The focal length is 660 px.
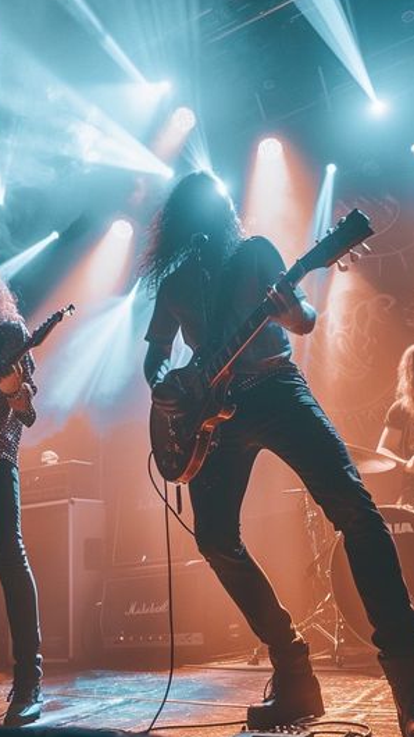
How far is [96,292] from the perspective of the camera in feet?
30.6

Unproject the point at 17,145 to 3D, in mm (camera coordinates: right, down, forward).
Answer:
(-2593, -3045, 8623)

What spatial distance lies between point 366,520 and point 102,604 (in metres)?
4.40

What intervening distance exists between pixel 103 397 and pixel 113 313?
3.94 ft

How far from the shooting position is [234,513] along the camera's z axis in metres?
3.00

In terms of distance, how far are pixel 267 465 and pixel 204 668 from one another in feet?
6.64

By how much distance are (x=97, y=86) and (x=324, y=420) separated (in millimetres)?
6644

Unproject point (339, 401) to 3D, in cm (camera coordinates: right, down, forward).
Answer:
(141, 32, 726)

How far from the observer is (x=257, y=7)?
22.0ft

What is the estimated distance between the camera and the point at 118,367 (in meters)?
8.94

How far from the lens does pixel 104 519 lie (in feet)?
23.3

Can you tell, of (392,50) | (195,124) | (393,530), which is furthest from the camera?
(195,124)

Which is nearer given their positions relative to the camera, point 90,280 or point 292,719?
point 292,719

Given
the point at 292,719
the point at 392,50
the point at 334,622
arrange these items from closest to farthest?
the point at 292,719 → the point at 334,622 → the point at 392,50

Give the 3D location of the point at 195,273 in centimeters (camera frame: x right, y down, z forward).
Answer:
(-6, -50, 343)

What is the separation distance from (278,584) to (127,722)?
316 cm

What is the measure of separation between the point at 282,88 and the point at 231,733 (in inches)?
258

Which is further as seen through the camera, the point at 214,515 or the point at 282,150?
the point at 282,150

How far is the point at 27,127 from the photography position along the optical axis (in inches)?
330

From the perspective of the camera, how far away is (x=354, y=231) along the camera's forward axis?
2.80 metres

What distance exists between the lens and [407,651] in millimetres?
2442

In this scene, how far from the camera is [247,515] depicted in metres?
6.45

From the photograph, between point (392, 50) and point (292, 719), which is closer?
point (292, 719)
